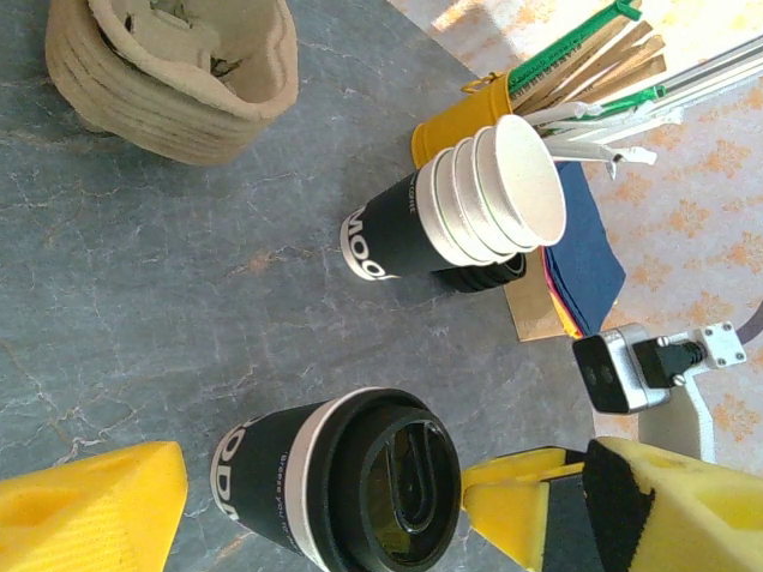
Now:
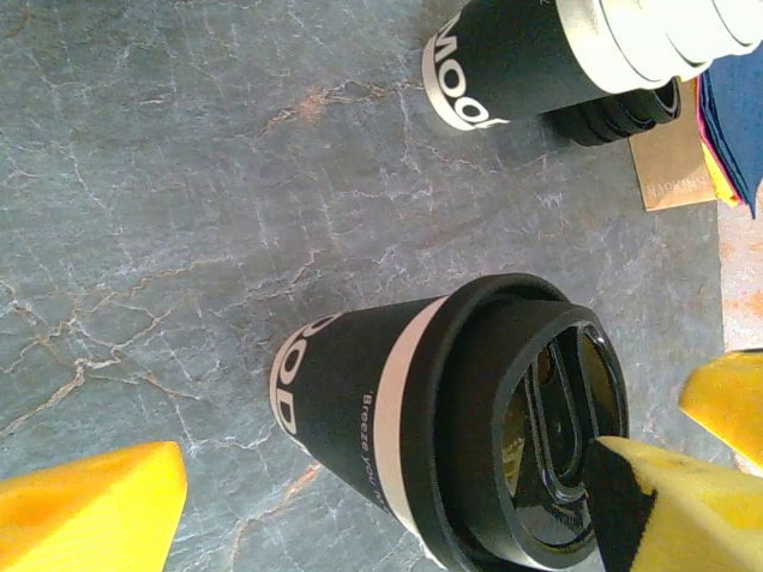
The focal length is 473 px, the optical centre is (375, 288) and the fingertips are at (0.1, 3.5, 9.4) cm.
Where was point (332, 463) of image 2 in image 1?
[255, 525]
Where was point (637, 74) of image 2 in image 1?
[470, 257]
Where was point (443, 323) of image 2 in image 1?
[336, 418]
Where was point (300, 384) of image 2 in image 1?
[236, 461]
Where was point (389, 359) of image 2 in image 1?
[296, 439]
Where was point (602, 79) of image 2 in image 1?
[451, 258]
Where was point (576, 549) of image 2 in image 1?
[420, 564]
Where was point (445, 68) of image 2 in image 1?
[355, 240]
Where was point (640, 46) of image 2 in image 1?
[467, 243]
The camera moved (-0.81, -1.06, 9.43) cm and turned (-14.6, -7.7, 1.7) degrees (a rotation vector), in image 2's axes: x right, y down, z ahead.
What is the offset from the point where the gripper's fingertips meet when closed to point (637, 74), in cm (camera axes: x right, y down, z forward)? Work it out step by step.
In image 1: (470, 257)
Lens distortion: small
With the camera's turn undone = (470, 257) rotated by (14.6, 7.7, -1.7) degrees = (543, 123)
Shift in x = 543 - 637 = -94 px
Pixels from centre = 543 - 375 = 168 px
Depth = (focal length * move right - pixels from centre * move ahead) / shift = (473 * (-0.81) - 168 * 9.43) / (-94) = (-383.13 - 1584.24) / (-94) = -1967.37 / (-94) = 20.9 cm
Right of the camera ≈ 11.7 cm
Down from the camera ≈ -9.6 cm
From the fingertips = (right, down, depth) - fingertips = (11.7, -9.6, 20.9) - (0.1, 3.5, 9.4) = (11.6, -13.1, 11.5) cm
Would closing now pinch that exact spot? no
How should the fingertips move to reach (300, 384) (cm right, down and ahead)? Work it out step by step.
In image 1: (236, 461)
Lens distortion: small
With the camera's turn undone = (236, 461) rotated by (14.6, 7.7, -1.7) degrees = (312, 333)
Shift in y = 333 - 384 = -51 px
Pixels from centre = 333 - 288 = 45 px
Depth = (focal length * move down - pixels from centre * move ahead) / shift = (473 * (-1.06) - 45 * 9.43) / (-51) = (-501.38 - 424.35) / (-51) = -925.73 / (-51) = 18.2 cm
Right of the camera = (x - centre x) * depth / focal length = (300 - 375) * 18.2 / 473 = -2.9 cm
Down from the camera = (y - centre y) * depth / focal length = (384 - 288) * 18.2 / 473 = 3.7 cm
From the fingertips = (right, down, depth) - fingertips = (-2.9, 3.7, 18.2) - (0.1, 3.5, 9.4) = (-3.0, 0.2, 8.8) cm
Would closing now pinch that exact spot? no
